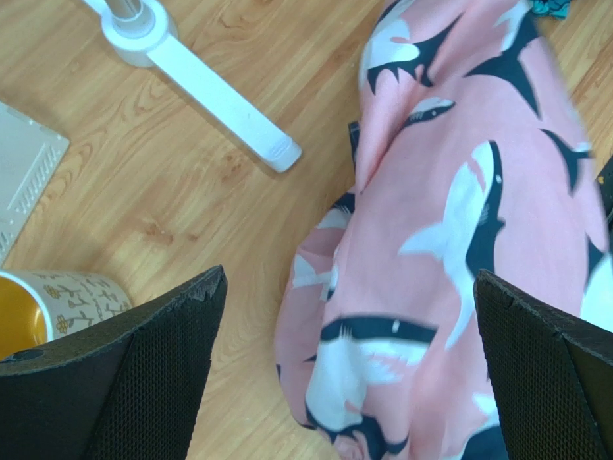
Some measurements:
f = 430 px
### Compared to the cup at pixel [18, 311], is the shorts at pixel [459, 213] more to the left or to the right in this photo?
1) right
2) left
1

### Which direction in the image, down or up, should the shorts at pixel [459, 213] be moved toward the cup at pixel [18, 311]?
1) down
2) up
1

